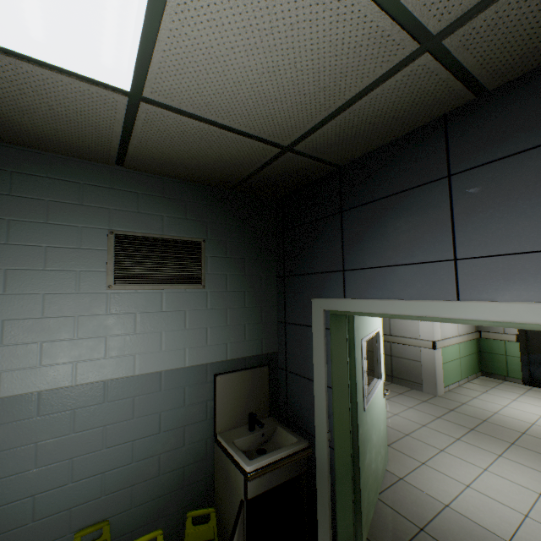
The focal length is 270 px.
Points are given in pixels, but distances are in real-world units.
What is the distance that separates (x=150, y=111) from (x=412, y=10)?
4.34ft

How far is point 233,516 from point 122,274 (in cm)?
210

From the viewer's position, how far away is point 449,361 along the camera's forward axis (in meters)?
6.14

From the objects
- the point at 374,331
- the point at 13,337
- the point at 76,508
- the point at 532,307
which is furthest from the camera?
the point at 374,331

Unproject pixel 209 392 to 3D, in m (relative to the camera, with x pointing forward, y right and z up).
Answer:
(2.49, -0.56, -1.12)

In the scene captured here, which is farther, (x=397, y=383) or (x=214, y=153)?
(x=397, y=383)

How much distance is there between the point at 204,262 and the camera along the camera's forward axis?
254 centimetres

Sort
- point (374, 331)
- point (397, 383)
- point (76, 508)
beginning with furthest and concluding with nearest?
point (397, 383), point (374, 331), point (76, 508)

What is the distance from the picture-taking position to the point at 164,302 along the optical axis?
2.33 metres

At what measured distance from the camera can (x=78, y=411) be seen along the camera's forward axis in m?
1.95

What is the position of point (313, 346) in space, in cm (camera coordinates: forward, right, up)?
(245, 39, -68)

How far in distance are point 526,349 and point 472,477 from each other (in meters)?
4.65

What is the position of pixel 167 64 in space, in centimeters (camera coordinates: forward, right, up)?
(122, -46, 93)

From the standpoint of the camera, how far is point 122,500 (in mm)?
2057

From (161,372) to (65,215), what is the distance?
1.42m

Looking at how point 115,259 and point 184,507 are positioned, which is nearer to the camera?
point 115,259

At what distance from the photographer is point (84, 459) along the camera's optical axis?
1.95 meters

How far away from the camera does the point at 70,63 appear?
1210 mm

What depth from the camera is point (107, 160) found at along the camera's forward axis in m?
2.09

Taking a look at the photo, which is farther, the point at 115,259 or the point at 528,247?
the point at 115,259

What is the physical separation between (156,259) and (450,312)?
2159 millimetres

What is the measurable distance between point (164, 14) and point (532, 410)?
7.44m

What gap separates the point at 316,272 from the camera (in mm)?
2469
